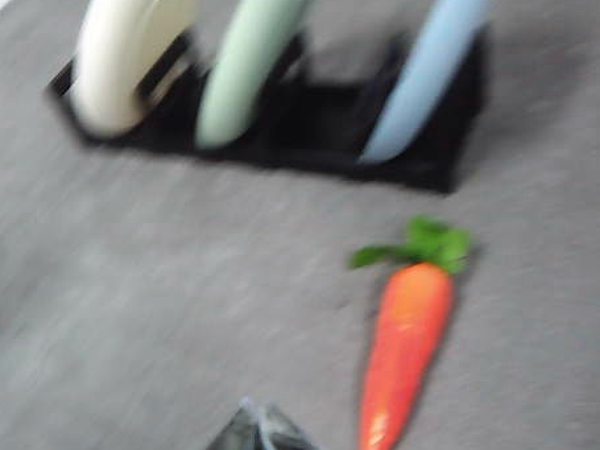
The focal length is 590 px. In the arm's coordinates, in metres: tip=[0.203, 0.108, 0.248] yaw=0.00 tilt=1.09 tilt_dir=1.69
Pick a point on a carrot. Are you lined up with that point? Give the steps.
Carrot: pixel (416, 304)
Going straight down, the gripper lands: below the picture
Offset right in the picture ≈ 0.065 m
Offset up in the picture ≈ 0.186 m
Picture right, in the arm's axes = (cos(yaw), sin(yaw)) = (cos(0.00), sin(0.00)) = (1.000, 0.000)
Picture up, in the arm's axes = (-sin(yaw), cos(yaw)) = (0.000, 1.000)
Move = offset right · picture right + offset up · picture up = 0.065 · (1.000, 0.000) + 0.186 · (0.000, 1.000) = (0.065, 0.186) m
Goal = tip + move = (0.203, 0.108) + (0.065, 0.186) = (0.268, 0.294) m
Distance to move = √(0.065² + 0.186²) = 0.197 m
Lined up (within 0.02 m)? 0.197 ≥ 0.02, so no
